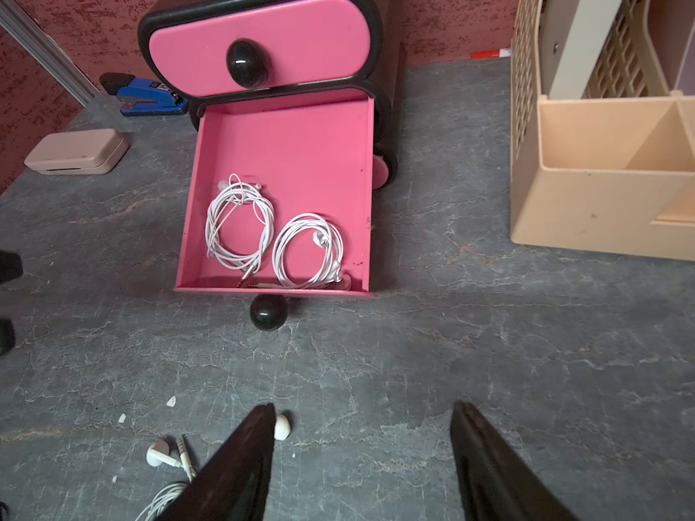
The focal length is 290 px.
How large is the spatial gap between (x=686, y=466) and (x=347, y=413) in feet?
0.709

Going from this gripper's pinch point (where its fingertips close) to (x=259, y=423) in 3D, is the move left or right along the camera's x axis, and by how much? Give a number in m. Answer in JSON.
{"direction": "left", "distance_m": 0.029}

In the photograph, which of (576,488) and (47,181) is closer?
(576,488)

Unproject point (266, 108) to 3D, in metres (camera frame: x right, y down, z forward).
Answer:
(-0.079, -0.139, 0.288)

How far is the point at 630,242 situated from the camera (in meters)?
0.219

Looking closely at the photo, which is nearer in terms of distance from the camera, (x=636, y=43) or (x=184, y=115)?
(x=636, y=43)

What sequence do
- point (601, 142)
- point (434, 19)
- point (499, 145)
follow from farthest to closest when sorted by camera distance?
point (434, 19) > point (499, 145) > point (601, 142)

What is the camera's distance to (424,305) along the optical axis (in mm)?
259

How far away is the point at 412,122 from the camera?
0.374 metres

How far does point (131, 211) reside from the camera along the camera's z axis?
419 millimetres

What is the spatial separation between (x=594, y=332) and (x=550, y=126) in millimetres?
152

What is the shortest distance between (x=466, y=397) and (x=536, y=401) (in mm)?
48

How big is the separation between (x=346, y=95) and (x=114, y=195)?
39.8cm

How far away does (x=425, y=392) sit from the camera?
22.7 cm

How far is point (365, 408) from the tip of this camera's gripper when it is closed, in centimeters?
14.9

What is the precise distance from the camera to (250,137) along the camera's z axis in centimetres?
29.7

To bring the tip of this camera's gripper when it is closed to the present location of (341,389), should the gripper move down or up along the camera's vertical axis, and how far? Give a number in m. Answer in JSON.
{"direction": "down", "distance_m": 0.050}

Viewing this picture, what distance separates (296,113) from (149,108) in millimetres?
403

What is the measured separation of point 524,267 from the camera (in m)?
0.254

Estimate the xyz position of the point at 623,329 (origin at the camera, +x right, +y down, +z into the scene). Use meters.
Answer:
(0.208, 0.048, 0.214)

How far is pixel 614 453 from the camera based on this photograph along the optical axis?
0.185 m

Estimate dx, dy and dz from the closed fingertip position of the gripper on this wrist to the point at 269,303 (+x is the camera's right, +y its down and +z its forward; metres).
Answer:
(-0.066, -0.017, 0.141)

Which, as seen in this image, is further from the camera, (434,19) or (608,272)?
(434,19)

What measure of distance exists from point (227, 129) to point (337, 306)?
201 millimetres

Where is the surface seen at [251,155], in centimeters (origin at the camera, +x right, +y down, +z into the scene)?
(-9.5, -9.8, 29.4)

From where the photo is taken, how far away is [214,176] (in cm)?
29.4

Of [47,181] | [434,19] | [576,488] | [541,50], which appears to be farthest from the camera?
[47,181]
